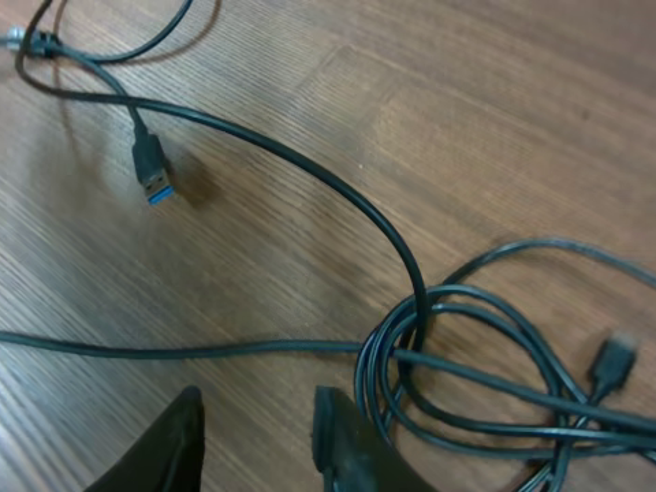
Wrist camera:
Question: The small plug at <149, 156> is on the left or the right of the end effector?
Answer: left

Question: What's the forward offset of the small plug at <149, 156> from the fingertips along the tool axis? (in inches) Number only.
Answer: 4.9

